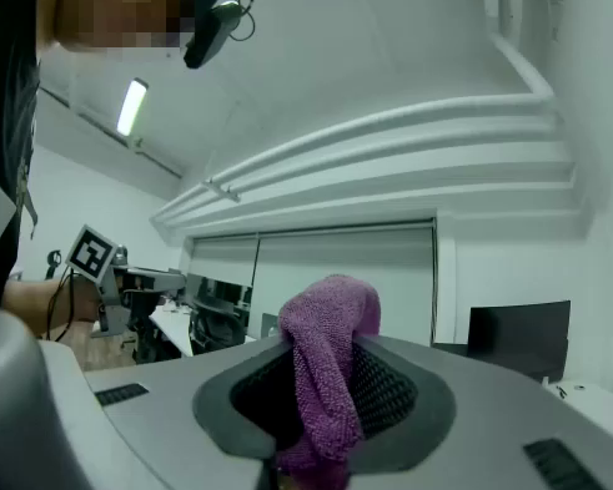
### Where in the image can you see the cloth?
326,373

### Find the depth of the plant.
No plant in view, so I can't say.

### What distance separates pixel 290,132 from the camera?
1.88 m.

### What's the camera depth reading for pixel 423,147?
Approximately 0.80 m.

